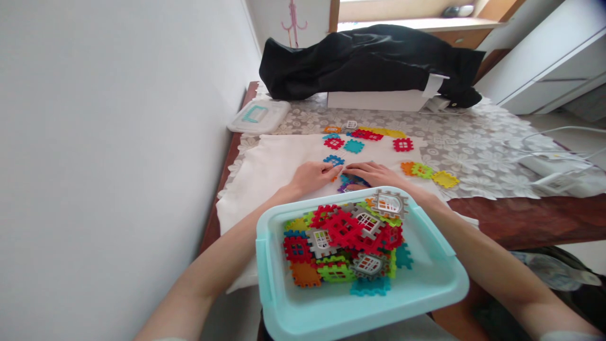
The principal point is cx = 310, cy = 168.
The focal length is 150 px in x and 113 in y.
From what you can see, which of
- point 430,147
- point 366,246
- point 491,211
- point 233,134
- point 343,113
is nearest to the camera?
point 366,246

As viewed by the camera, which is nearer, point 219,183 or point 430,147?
point 219,183

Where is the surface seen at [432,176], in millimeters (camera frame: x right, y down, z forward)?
(319, 29, 392)

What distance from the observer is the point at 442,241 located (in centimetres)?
19.4

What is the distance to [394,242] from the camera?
0.232m

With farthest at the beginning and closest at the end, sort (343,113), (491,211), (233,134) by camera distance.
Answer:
(343,113), (233,134), (491,211)

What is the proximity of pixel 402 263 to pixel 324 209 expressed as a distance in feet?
0.578

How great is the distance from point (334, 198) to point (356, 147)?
0.281m

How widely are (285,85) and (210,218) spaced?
623 mm

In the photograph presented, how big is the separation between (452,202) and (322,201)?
34.6cm

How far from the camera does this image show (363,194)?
0.793 ft

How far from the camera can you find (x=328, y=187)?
37.6cm

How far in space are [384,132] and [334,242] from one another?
45.4 cm

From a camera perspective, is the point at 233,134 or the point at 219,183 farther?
the point at 233,134

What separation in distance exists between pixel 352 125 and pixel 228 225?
0.509 metres

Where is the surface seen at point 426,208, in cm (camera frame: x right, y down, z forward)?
(20.5, 9.5, 26.5)

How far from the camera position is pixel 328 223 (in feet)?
0.779

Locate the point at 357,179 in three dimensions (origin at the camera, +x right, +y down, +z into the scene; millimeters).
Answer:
(122, 39, 392)

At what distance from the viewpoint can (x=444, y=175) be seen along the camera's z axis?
394mm

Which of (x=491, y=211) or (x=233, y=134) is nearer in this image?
(x=491, y=211)

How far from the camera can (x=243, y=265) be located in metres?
0.238

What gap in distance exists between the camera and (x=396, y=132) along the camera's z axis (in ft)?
1.607

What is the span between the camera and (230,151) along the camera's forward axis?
1.556 feet
